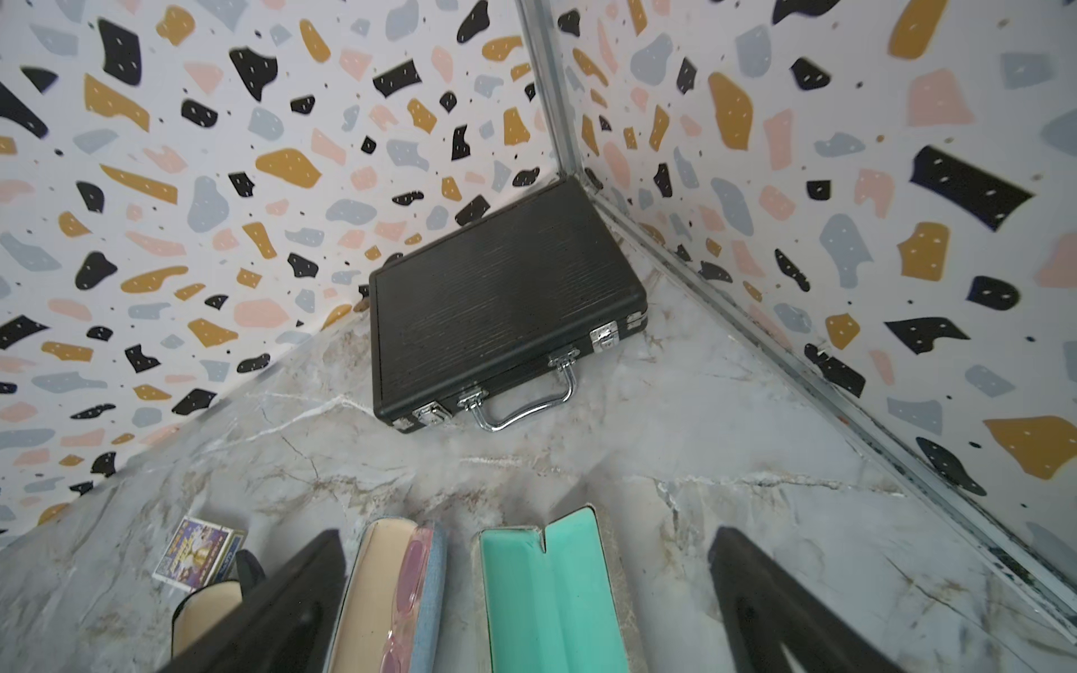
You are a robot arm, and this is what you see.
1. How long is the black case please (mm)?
289
